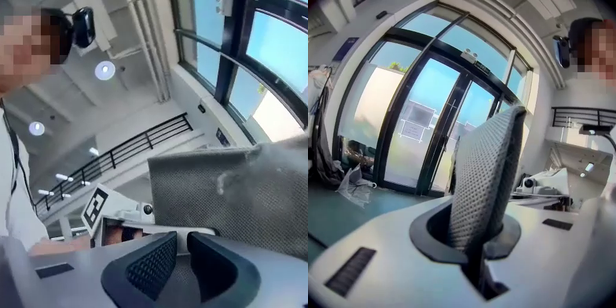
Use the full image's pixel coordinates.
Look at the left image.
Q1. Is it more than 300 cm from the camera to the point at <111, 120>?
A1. Yep.

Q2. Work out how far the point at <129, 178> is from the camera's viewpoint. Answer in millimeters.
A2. Estimated at 3192 mm.

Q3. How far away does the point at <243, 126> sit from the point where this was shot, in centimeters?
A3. Its depth is about 173.0 cm.

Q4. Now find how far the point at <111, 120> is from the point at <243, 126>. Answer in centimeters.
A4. Roughly 433.8 cm in a straight line.

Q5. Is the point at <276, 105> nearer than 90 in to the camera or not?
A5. Yep.

